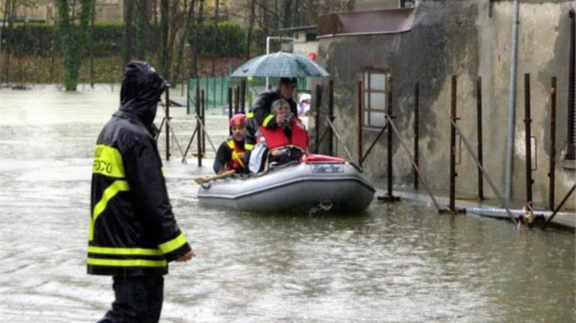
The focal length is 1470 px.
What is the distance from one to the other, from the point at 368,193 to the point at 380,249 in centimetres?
337

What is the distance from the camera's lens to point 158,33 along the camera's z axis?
79625 millimetres

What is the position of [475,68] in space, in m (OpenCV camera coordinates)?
(2.84, -1.41, 22.22)

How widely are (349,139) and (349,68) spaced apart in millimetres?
1244

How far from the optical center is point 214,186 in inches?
798

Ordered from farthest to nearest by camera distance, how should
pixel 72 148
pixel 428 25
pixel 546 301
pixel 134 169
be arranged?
1. pixel 72 148
2. pixel 428 25
3. pixel 546 301
4. pixel 134 169

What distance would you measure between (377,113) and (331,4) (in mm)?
42599

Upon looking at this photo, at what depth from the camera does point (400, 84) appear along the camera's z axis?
23.7 m

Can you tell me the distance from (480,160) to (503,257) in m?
5.21

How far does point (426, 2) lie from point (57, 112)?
29699 mm

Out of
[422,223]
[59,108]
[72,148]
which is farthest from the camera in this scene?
[59,108]

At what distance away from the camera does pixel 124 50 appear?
261ft

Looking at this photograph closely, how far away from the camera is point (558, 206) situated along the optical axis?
54.1 ft

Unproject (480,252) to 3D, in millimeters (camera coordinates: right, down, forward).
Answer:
(2045, 971, 15570)

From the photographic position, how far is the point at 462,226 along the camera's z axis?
18.0 meters

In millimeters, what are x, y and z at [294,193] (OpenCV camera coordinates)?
(86, 416, 18875)

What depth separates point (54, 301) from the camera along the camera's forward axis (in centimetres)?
1185

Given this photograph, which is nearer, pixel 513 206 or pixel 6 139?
pixel 513 206

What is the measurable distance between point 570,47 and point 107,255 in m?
12.6

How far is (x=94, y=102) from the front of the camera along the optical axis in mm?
60875

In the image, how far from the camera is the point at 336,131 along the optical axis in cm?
2358

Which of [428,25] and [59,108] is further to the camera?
[59,108]
